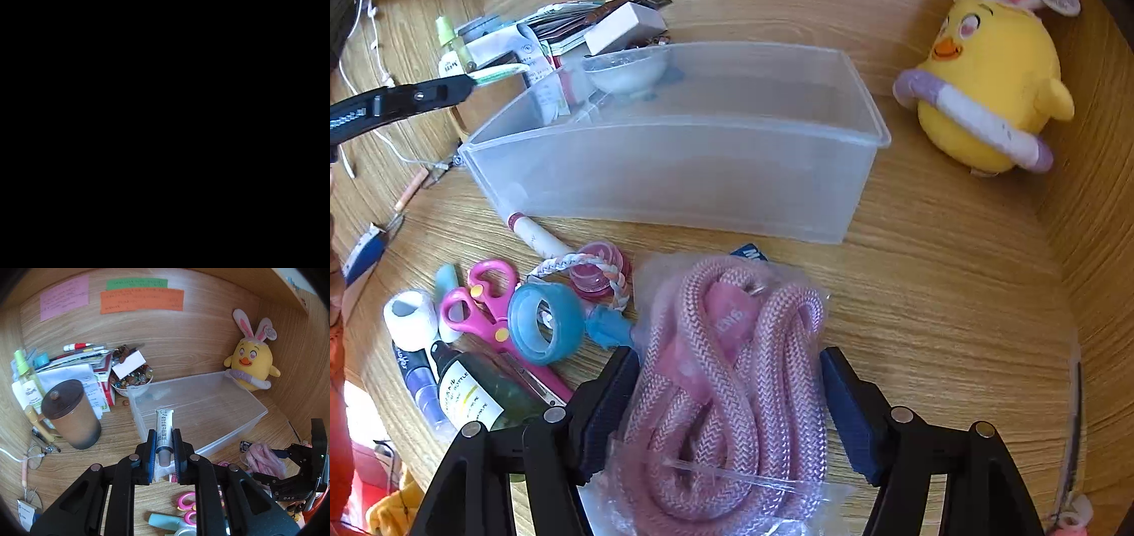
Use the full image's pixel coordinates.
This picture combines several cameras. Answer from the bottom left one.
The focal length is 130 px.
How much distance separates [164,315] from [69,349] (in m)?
0.260

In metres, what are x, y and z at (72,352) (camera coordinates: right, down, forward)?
(-0.212, -0.113, 0.217)

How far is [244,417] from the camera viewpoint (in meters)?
0.282

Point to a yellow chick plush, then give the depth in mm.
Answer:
(253, 365), 300 mm

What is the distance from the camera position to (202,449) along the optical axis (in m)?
0.151

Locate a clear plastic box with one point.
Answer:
(233,410)

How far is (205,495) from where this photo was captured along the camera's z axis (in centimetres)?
4.4

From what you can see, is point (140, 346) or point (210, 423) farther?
point (140, 346)

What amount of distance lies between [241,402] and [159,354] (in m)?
0.257

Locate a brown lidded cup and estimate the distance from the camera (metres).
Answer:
(72, 416), 0.153 metres

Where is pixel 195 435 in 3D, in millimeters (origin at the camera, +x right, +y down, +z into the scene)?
(63, 72, 251)

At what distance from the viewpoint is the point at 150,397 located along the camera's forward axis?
26.9 cm

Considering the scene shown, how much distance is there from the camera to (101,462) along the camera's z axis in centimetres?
19.4

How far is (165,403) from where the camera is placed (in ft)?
0.986

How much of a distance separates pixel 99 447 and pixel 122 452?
52 millimetres

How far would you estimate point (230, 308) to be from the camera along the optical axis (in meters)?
0.285

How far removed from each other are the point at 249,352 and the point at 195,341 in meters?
0.174

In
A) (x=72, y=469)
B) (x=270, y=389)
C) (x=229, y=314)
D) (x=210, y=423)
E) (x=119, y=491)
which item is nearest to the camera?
(x=119, y=491)

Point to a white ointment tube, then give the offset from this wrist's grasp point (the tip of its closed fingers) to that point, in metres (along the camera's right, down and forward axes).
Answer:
(164, 426), offset (0.000, -0.012, -0.014)

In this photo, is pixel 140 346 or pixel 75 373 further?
pixel 140 346

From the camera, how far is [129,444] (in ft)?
0.756
